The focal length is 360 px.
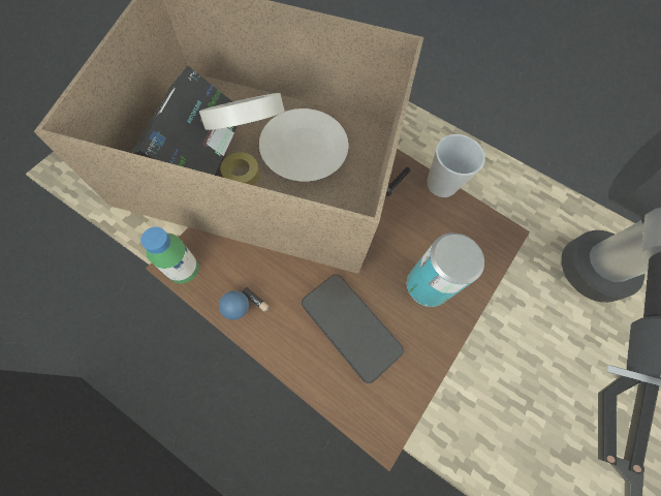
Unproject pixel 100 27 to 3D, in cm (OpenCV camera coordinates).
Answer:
(-100.3, -96.3, 158.9)

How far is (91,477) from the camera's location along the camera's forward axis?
644mm

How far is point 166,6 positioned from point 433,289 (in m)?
0.582

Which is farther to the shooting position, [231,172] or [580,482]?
[231,172]

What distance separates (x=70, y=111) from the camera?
444 mm

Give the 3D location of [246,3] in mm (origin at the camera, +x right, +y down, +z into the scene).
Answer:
(-121, -351, 523)

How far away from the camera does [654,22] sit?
5.974ft

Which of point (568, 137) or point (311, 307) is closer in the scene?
point (311, 307)

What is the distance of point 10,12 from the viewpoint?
159.2 cm

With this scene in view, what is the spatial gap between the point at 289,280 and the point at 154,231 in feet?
0.635

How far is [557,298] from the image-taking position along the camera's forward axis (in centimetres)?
55.2

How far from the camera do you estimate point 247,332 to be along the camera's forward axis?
0.505 metres

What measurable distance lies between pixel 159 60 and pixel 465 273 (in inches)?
22.24

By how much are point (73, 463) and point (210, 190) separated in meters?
0.594

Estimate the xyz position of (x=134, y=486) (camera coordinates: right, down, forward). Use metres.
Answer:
(-0.384, 0.468, 0.715)

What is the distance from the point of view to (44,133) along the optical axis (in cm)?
40.9

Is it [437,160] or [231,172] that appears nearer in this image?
[437,160]

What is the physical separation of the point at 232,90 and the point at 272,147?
0.505 feet

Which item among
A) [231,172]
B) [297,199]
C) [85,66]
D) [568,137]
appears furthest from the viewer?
[568,137]

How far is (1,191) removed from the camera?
4.146ft

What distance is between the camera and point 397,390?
0.487 meters

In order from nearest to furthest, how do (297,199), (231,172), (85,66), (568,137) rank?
(297,199) → (85,66) → (231,172) → (568,137)

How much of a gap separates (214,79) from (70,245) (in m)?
0.888
